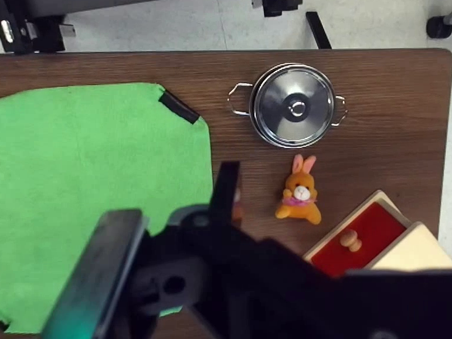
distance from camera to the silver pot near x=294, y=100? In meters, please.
0.50 m
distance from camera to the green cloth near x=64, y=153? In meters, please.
0.49 m
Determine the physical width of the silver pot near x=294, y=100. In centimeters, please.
10 cm
